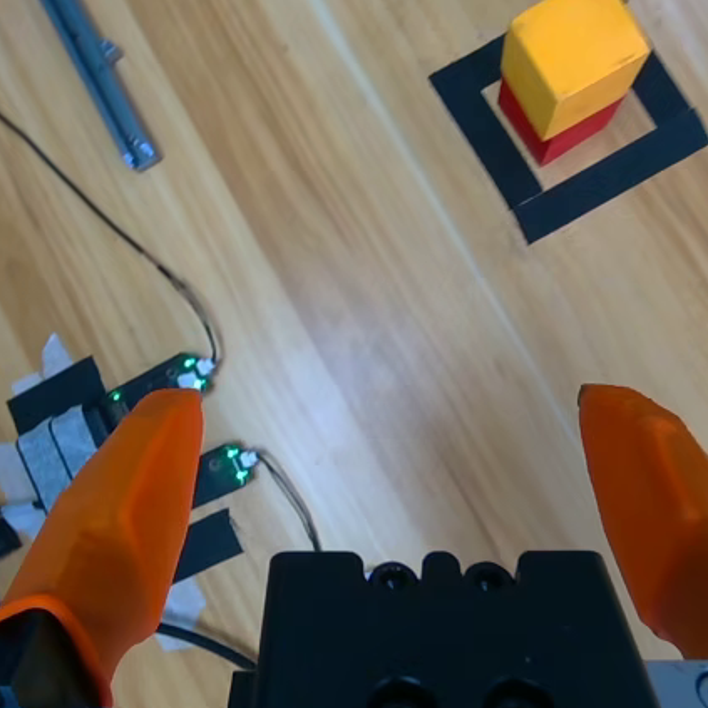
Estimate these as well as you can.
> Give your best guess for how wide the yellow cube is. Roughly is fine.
5 centimeters
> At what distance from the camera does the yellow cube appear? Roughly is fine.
25 centimeters
